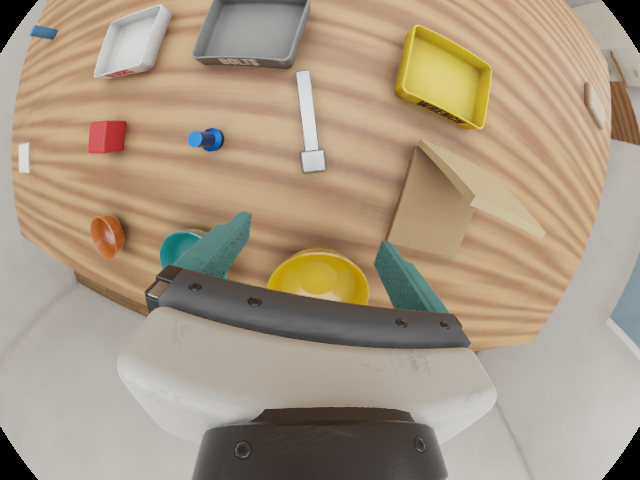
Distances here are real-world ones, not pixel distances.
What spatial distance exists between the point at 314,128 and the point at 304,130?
12 mm

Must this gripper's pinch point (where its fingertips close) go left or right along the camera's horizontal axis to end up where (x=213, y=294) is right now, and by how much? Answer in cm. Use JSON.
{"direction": "left", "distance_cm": 3.0}

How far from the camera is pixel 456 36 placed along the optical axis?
0.189 metres

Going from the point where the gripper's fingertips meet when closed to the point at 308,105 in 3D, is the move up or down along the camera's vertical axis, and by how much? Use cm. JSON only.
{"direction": "up", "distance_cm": 16.2}

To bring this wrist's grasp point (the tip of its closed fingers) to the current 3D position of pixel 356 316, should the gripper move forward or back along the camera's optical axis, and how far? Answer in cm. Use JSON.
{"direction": "back", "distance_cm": 11.5}

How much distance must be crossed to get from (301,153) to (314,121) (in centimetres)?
4.3

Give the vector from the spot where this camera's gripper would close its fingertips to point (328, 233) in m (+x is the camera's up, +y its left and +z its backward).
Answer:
(0.009, -0.016, -0.123)

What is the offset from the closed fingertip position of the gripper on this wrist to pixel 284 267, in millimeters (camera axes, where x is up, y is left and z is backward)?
(-38, 45, -117)

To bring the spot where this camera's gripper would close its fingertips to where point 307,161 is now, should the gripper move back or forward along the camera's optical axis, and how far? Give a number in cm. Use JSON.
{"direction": "forward", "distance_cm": 7.5}

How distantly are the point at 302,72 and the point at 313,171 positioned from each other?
0.424 ft

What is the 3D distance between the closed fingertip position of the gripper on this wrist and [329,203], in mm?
118

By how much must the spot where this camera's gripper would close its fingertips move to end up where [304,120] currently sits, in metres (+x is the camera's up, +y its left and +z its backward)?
(0.144, 0.015, -0.057)

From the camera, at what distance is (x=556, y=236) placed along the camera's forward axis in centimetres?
32.3

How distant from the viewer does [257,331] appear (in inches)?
2.26

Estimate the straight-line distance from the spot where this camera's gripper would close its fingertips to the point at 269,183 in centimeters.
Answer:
13.5

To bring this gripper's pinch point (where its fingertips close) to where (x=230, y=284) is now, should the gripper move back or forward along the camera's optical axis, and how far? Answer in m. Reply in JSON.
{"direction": "back", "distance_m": 0.115}

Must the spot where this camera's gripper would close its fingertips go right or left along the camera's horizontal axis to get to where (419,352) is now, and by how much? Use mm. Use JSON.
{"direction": "right", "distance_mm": 34}

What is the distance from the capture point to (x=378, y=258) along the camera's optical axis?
0.185 metres

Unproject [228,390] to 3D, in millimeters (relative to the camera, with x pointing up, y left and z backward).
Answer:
(-31, 19, -36)

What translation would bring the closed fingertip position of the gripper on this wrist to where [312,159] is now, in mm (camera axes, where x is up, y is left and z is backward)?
(98, 5, -74)
